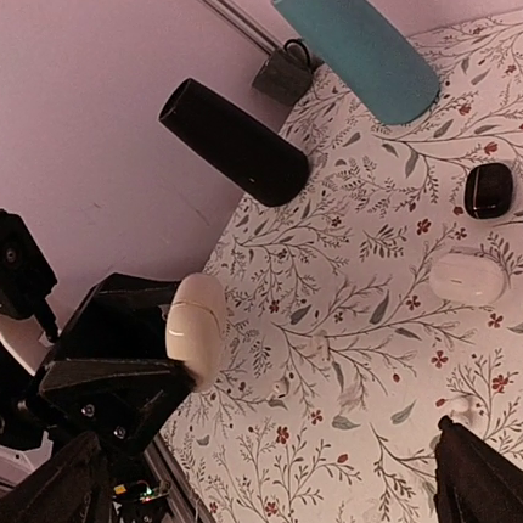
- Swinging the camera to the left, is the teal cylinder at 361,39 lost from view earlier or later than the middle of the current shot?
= earlier
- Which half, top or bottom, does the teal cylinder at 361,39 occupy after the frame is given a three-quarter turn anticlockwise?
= bottom
